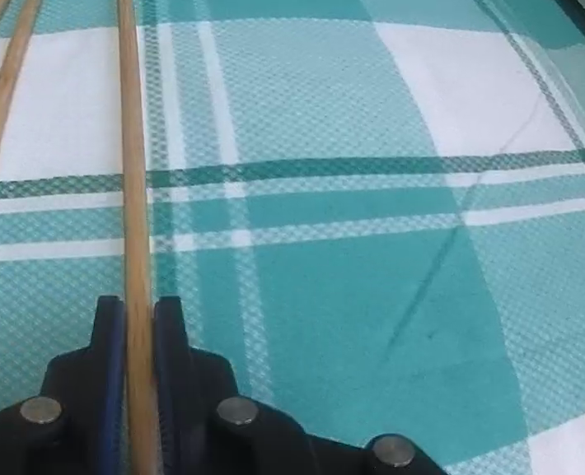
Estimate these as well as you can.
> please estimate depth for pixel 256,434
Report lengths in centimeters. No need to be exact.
about 7 cm
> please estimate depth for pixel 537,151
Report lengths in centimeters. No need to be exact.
about 19 cm
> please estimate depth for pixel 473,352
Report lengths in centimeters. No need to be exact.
about 14 cm
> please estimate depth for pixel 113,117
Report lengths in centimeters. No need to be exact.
about 15 cm
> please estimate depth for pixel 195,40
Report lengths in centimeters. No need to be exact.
about 18 cm
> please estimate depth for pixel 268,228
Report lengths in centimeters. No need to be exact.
about 14 cm
